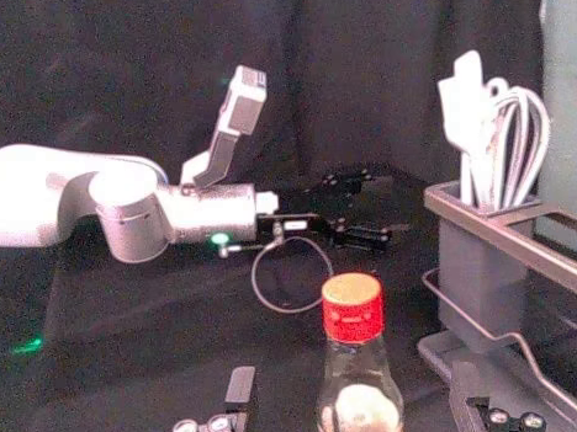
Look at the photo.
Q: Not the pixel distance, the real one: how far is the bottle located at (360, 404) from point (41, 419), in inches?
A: 12 inches
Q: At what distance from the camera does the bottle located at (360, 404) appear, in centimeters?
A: It's roughly 23 centimeters from the lens.
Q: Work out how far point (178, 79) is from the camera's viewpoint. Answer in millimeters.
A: Looks like 811 millimeters.
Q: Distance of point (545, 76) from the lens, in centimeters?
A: Roughly 89 centimeters from the viewpoint.
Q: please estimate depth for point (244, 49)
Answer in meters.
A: Looks like 0.82 meters.
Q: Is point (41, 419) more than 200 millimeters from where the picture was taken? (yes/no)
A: Yes.
